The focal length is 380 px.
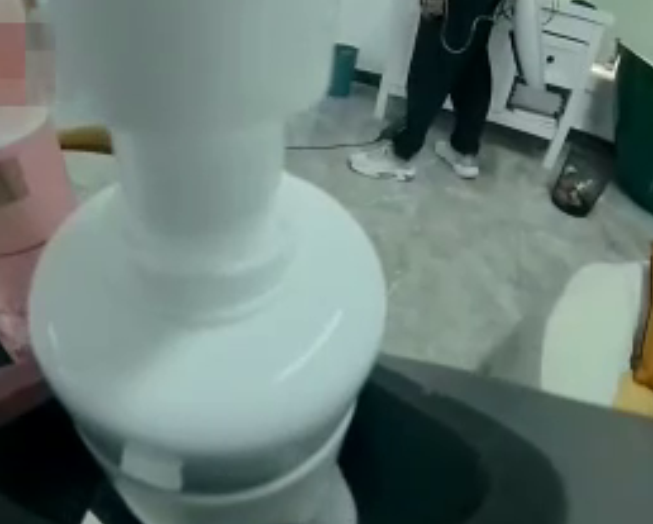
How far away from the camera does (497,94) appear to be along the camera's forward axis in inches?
68.46

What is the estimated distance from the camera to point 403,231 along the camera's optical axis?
55.60 inches

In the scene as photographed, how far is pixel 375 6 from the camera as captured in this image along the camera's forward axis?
2.017m

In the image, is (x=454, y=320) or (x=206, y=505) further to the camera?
(x=454, y=320)

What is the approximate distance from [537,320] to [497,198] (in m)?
0.853

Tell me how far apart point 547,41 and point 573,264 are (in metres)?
0.964

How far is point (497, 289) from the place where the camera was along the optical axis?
1280 millimetres

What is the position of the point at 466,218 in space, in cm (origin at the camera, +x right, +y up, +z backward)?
(55.0, 15.3, -150.9)

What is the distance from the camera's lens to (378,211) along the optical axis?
1.473 meters

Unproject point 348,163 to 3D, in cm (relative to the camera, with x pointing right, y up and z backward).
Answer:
(10.4, 42.7, -166.2)

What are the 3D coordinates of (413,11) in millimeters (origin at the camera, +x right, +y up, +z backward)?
(472, 1148, -1590)

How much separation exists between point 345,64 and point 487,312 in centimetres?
154.1

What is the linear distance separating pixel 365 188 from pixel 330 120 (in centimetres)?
60.0

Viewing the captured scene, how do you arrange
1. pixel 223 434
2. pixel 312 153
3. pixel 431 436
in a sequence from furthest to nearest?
pixel 312 153 → pixel 431 436 → pixel 223 434

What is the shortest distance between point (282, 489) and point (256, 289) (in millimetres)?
42

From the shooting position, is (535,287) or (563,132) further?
(563,132)

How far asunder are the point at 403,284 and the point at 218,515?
3.957 ft

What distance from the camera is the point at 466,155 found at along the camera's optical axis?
1.662 metres

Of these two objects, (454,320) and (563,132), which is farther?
(563,132)

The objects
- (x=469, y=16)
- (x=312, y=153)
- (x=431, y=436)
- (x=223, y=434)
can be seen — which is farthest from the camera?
(x=312, y=153)

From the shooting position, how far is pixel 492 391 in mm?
75

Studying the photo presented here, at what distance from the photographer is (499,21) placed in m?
1.459

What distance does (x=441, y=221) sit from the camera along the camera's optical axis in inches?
58.24
